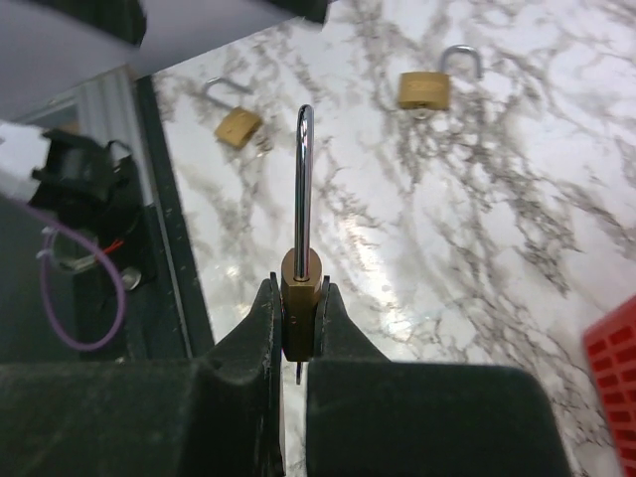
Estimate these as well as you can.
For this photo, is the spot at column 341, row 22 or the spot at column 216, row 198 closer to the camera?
the spot at column 216, row 198
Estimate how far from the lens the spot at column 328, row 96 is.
roughly 21.9 in
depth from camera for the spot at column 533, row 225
roughly 17.5 in
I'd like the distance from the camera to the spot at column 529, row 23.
roughly 21.8 in
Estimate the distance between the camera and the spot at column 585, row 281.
roughly 16.3 in
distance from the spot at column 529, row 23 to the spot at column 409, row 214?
roughly 13.7 in
